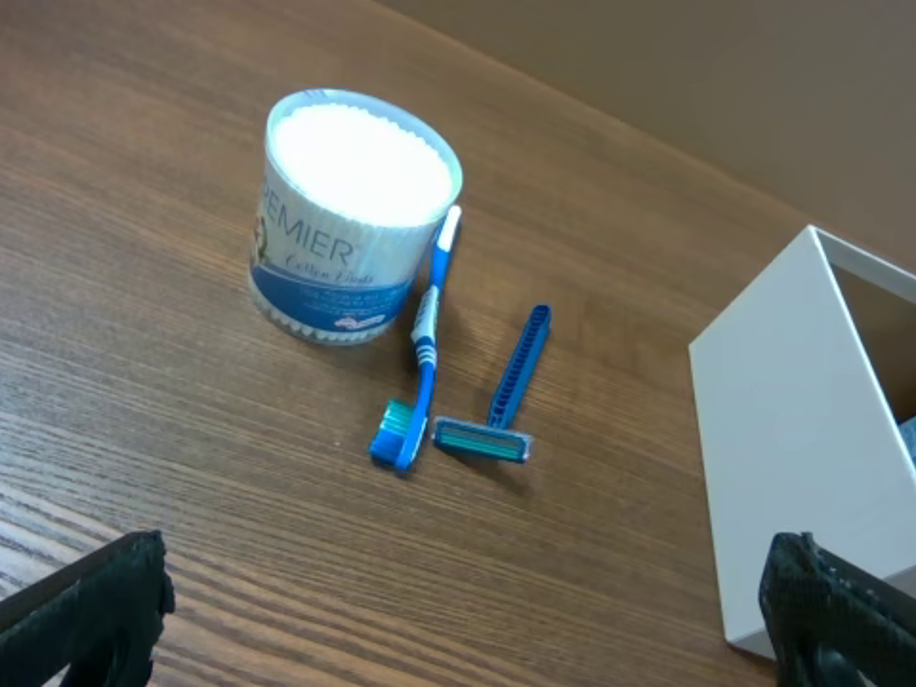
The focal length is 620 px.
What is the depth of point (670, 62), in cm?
53.8
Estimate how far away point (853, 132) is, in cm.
55.3
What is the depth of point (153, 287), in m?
0.267
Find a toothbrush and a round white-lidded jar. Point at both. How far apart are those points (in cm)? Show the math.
Toothbrush: pixel (401, 428), depth: about 25.9 cm
Round white-lidded jar: pixel (363, 172), depth: about 24.7 cm
Gap in the image plane: about 10.4 cm
Depth gap = 25.9 - 24.7 = 1.2 cm
Straight-line distance = sqrt(gap in the image plane^2 + depth gap^2) = sqrt(10.4^2 + 1.2^2) = 10.5 cm
